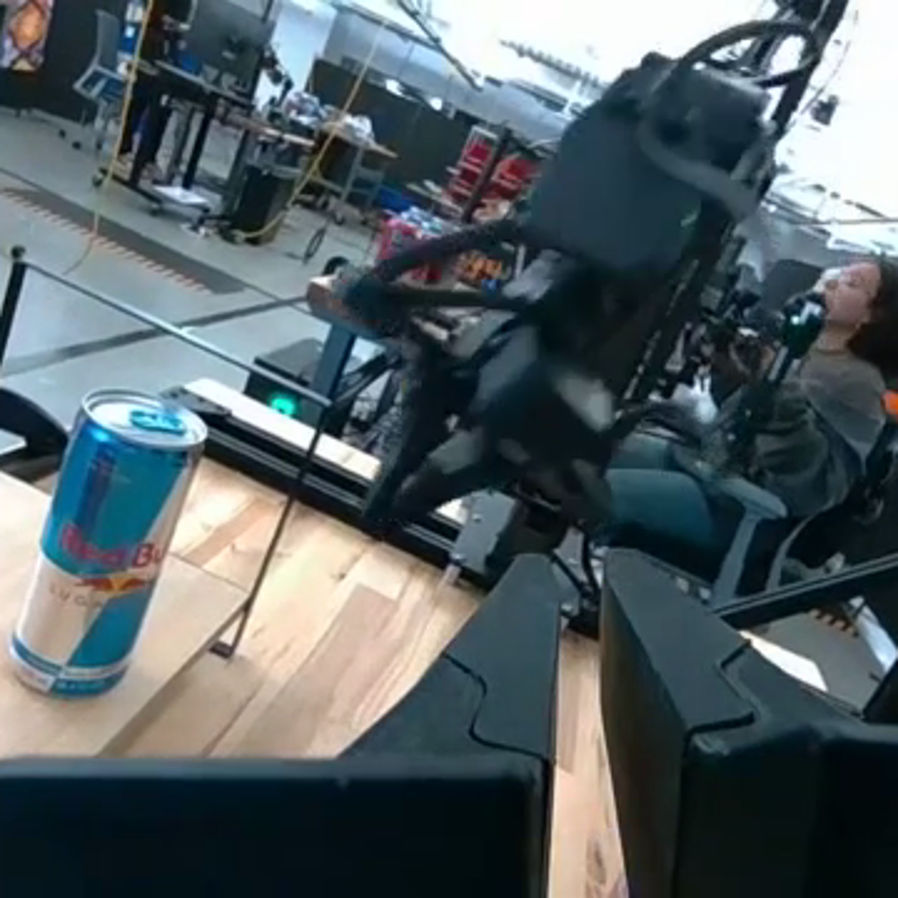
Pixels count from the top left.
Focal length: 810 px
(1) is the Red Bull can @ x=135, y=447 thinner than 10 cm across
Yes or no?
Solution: yes
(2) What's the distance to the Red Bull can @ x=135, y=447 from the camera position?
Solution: 33.0 cm
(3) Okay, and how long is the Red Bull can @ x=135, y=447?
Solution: 14.4 cm
